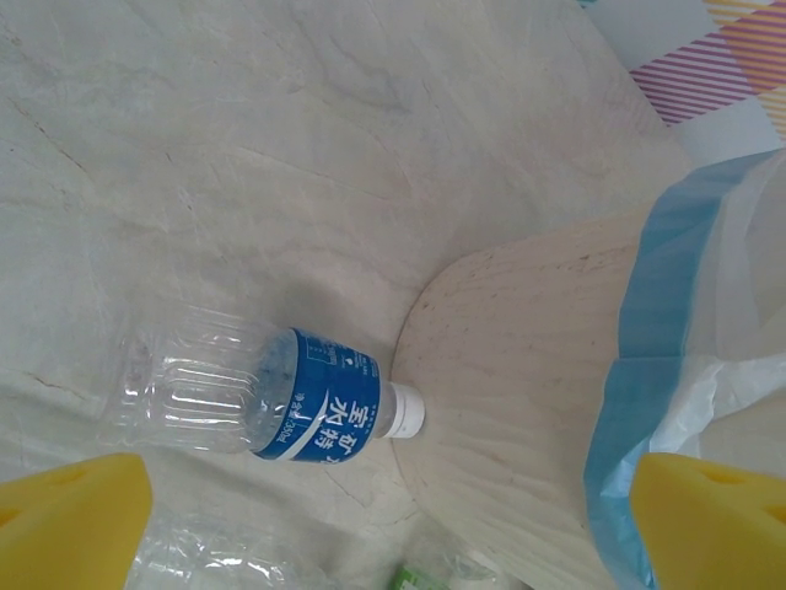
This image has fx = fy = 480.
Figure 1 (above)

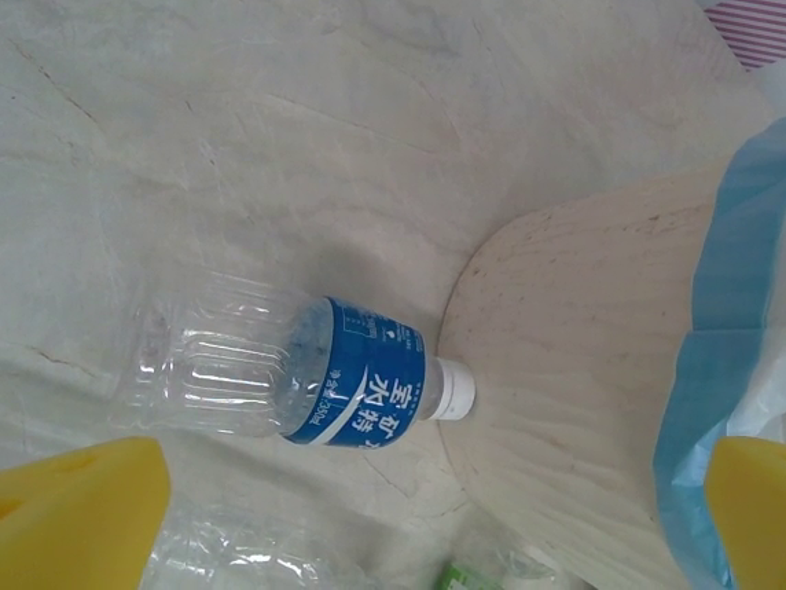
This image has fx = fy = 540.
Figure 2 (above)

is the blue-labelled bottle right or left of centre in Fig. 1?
left
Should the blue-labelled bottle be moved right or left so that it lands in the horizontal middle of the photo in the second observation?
right
